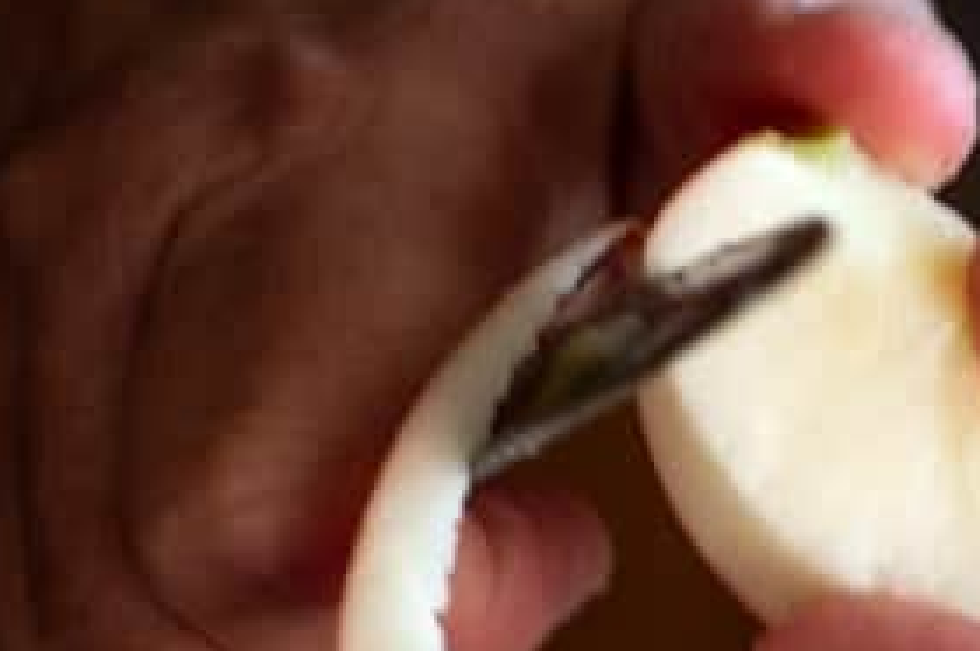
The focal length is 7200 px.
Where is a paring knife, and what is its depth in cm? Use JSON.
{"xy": [635, 330], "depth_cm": 55.3}
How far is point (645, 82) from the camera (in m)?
0.615
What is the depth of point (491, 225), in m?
0.619
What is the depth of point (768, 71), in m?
0.592
